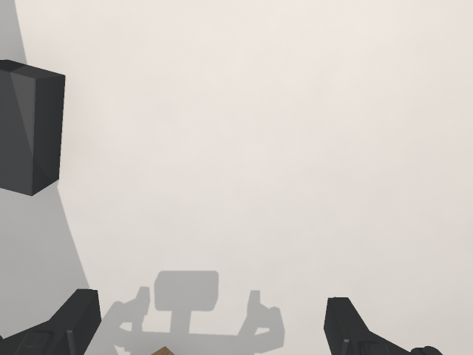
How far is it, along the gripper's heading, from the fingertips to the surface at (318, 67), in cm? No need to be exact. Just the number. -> 15
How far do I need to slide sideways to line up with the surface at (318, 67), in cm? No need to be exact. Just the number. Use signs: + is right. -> +6
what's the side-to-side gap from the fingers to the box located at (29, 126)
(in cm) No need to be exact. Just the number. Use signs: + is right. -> -13
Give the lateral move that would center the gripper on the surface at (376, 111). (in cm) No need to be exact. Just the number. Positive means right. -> +11
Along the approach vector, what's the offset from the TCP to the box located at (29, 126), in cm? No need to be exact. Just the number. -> 13
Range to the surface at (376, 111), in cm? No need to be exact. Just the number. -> 24
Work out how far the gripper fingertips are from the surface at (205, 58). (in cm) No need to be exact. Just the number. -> 18
